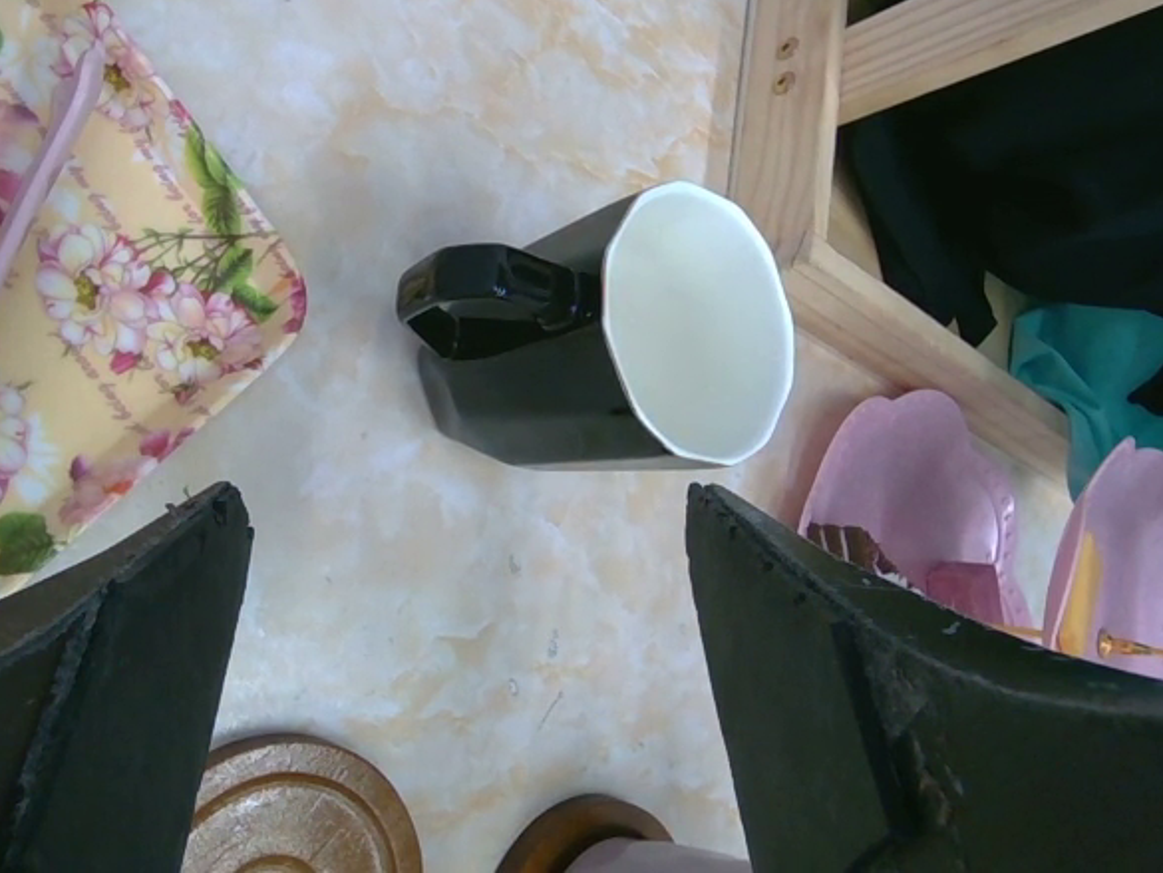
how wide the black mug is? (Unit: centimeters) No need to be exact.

7 cm

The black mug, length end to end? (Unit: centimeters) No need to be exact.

13 cm

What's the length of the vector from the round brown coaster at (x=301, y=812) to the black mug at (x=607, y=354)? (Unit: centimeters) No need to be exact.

17 cm

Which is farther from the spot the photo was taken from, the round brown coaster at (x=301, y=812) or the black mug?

The round brown coaster

